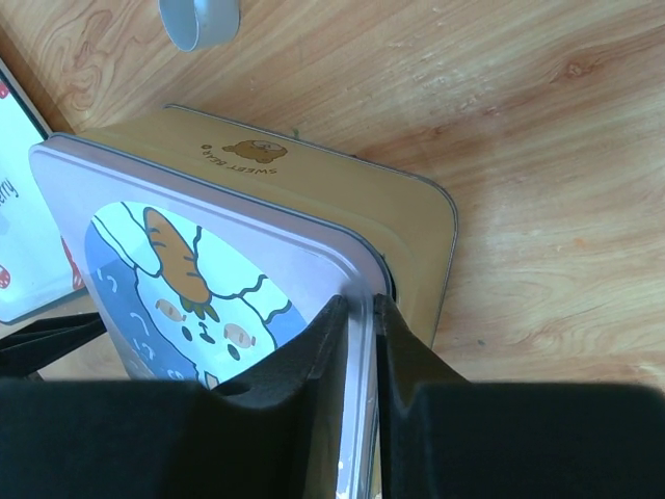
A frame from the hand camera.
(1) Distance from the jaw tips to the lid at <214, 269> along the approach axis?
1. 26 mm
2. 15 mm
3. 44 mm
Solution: 1.
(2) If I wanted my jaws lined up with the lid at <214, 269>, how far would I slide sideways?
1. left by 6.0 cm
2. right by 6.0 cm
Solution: 1.
